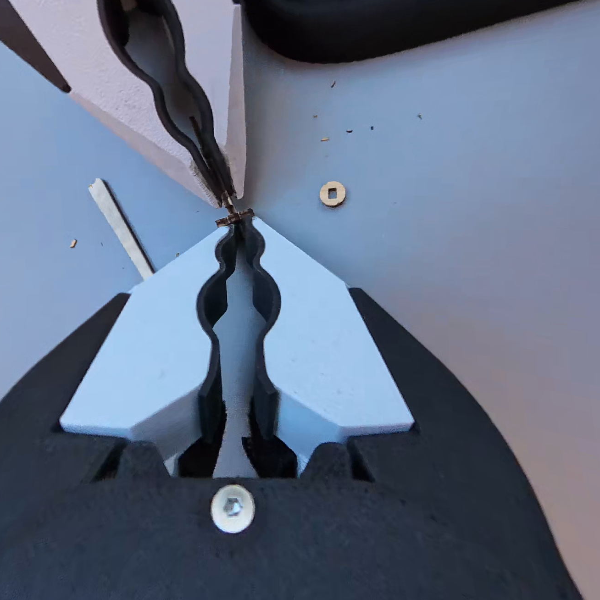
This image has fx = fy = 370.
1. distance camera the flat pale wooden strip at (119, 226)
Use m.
about 0.160 m
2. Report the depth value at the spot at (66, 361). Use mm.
about 72 mm
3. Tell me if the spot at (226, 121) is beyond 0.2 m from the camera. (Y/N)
N
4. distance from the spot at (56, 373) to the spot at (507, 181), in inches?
about 5.8 in
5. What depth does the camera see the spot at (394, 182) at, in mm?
about 142 mm
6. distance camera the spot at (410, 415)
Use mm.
about 73 mm
